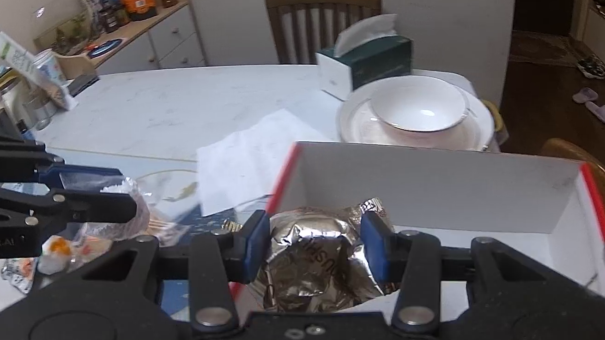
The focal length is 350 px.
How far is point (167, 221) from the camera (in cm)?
38.8
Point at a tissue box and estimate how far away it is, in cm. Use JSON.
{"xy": [386, 56], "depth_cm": 54.7}
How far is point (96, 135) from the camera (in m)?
0.594
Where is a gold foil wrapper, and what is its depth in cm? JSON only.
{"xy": [314, 268], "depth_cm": 12.5}
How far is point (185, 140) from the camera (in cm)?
53.8
